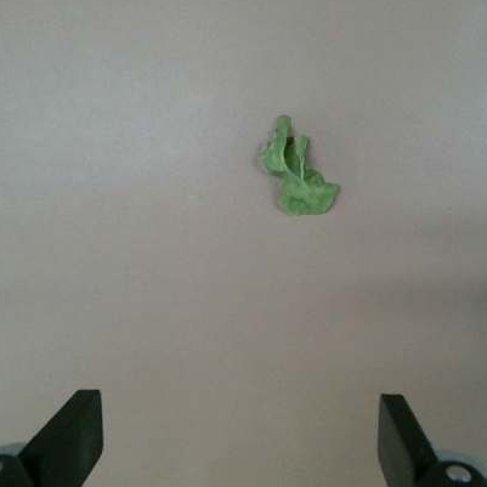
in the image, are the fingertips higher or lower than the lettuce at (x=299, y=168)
Lower.
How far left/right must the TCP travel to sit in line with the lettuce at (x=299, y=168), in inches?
Right 1.7 inches.
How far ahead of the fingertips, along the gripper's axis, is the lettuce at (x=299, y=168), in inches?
16.5 inches.
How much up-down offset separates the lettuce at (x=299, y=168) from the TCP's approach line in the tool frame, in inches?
Up 4.4 inches.
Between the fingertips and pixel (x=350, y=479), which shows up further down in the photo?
Pixel (x=350, y=479).
